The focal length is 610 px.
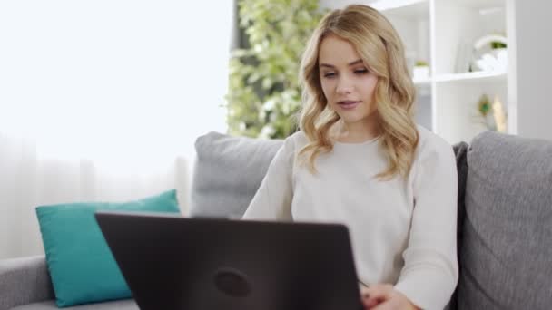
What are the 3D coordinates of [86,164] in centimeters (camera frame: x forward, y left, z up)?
(293, 90, -5)

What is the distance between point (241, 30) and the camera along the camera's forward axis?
12.4 ft

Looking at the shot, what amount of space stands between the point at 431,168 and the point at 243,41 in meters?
2.56

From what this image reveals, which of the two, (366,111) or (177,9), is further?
(177,9)

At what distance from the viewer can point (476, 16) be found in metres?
2.95

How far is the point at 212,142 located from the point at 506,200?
125cm

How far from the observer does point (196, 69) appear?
11.1 ft

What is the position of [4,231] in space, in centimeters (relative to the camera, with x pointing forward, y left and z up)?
(269, 118, -34)

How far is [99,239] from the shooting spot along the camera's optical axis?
212cm

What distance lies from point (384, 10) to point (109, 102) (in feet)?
4.63

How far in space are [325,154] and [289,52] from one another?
1924 millimetres

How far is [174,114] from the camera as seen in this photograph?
3.26 meters

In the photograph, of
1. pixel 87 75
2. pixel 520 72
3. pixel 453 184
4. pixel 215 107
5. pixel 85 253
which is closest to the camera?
pixel 453 184

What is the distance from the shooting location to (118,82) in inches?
119

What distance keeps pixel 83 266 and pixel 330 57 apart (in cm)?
114

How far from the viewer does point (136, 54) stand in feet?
10.2

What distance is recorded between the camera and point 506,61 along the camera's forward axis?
102 inches

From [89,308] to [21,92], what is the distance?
117cm

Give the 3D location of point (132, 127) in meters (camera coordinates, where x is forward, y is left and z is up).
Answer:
(3.09, 0.72, 0.14)

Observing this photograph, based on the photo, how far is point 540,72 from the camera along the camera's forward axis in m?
2.45

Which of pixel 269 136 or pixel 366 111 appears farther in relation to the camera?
pixel 269 136

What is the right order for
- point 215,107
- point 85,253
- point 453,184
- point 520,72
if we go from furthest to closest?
point 215,107, point 520,72, point 85,253, point 453,184

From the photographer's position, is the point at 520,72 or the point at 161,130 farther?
the point at 161,130
